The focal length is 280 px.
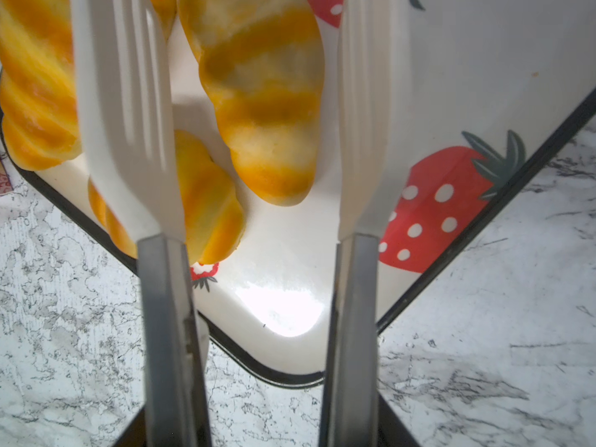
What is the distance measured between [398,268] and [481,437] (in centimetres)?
11.3

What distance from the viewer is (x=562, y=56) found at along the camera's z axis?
132mm

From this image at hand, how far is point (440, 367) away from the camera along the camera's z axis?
0.580ft

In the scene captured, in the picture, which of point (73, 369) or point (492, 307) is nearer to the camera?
point (492, 307)

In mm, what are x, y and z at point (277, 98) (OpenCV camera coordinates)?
(-10, -51, 120)

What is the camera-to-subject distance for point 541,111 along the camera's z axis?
0.135m

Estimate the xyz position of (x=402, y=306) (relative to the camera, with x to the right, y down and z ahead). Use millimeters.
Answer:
(53, 40, 153)

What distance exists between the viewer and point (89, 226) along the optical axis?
169mm

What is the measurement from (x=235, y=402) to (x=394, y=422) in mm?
164

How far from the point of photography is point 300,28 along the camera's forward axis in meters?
0.117

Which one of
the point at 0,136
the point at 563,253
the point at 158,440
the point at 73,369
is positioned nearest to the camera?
the point at 158,440

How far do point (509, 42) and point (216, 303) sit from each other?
0.199 m

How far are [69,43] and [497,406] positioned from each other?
0.283 meters

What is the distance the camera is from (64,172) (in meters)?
0.171

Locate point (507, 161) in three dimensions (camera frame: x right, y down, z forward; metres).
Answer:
(0.094, -0.027, 0.138)

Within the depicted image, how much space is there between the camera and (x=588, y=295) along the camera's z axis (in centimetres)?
15.7

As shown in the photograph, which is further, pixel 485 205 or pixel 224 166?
pixel 224 166

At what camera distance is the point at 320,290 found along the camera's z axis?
0.562 feet

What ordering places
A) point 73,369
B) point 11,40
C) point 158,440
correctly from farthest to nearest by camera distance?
point 73,369
point 11,40
point 158,440

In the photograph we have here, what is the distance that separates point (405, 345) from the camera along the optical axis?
177 millimetres

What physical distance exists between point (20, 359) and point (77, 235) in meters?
0.140

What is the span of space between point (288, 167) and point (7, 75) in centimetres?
14.3

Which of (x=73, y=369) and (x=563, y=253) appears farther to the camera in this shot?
(x=73, y=369)
